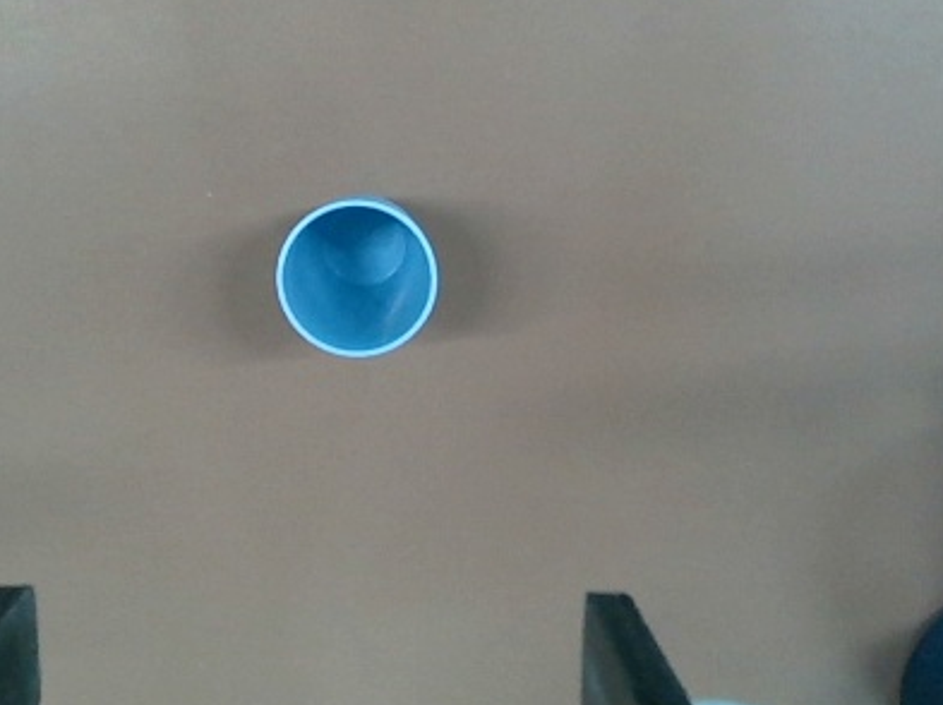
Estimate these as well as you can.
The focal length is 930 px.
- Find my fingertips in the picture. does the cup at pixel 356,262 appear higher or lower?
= higher
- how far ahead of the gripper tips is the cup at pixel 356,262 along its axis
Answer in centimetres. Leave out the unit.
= 40
